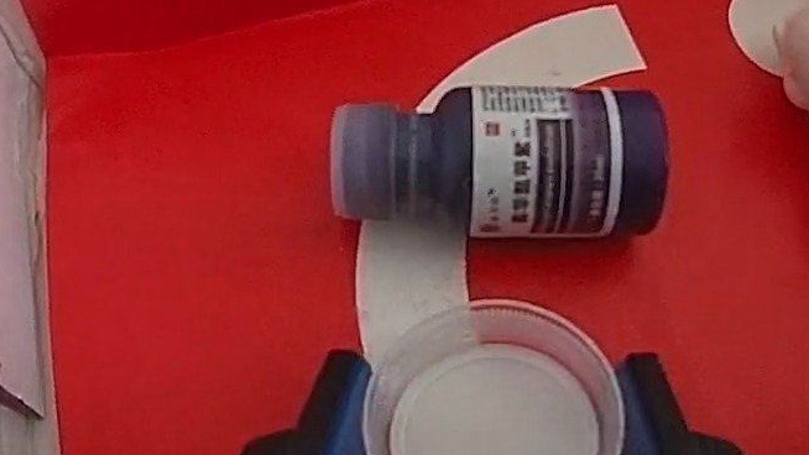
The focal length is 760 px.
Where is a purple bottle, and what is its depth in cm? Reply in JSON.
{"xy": [506, 158], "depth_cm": 12.1}
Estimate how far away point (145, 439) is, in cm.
11.8
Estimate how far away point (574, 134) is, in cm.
12.3
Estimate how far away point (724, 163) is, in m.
0.158
